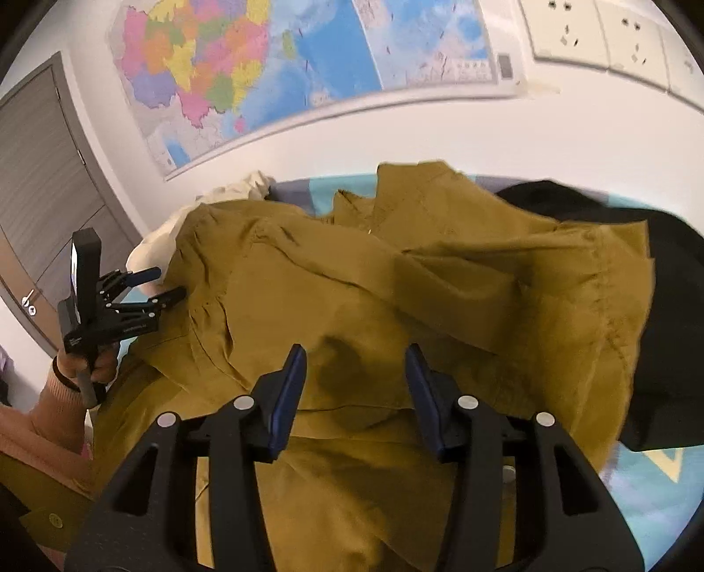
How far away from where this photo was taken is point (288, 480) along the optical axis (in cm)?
13.3

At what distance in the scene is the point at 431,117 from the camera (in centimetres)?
27.4

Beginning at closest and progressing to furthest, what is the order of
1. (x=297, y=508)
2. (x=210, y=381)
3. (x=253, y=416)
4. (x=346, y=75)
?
(x=253, y=416) < (x=297, y=508) < (x=210, y=381) < (x=346, y=75)

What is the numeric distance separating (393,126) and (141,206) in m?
1.14

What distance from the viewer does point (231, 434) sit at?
0.06m

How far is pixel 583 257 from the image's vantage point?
0.11m

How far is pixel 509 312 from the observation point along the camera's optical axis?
0.13 meters

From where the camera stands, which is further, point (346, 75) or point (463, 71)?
point (346, 75)

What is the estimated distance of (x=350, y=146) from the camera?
346 millimetres

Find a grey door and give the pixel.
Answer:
(40, 176)

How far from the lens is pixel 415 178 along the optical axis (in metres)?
0.24

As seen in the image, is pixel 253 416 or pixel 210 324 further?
pixel 210 324

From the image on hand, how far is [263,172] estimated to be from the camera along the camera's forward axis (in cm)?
44.8

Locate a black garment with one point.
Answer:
(660, 286)

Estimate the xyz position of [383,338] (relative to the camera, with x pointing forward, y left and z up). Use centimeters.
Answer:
(14.8, -1.7, -2.8)

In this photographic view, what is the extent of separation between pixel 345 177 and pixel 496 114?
0.23 m

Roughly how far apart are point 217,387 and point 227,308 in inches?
2.78

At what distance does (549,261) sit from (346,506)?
0.575ft

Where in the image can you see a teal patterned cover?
(651, 493)

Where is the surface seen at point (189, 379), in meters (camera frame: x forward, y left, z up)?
(0.211, 0.153, -0.087)
